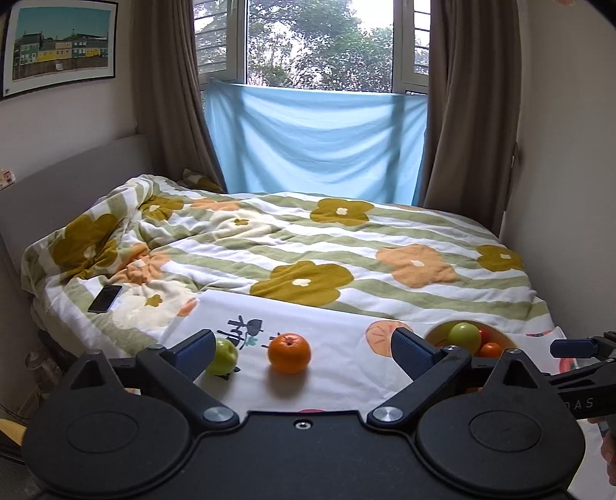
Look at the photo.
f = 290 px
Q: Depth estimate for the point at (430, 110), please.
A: That's 123 cm.
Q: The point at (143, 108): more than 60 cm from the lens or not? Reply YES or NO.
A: YES.
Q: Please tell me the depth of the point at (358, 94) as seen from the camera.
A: Close to 136 cm.
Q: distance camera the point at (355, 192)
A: It's 166 cm away.
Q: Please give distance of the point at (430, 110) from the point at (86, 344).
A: It comes to 176 cm.
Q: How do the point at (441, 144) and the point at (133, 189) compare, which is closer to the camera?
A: The point at (133, 189), it seems.
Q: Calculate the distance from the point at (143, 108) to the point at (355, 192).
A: It's about 144 cm.
